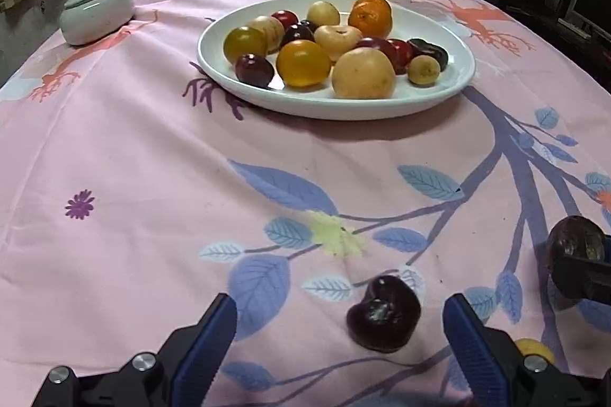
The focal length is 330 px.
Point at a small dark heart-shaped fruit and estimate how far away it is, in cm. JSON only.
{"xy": [382, 322], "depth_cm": 12.6}
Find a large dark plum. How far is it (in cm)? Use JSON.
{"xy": [575, 242], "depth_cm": 13.7}
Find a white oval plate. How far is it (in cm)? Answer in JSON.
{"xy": [339, 107], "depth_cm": 19.5}
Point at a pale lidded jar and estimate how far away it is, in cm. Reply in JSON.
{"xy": [98, 9], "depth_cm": 32.3}
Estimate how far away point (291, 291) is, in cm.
14.9
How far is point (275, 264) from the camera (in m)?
0.158
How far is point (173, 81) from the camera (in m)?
0.258
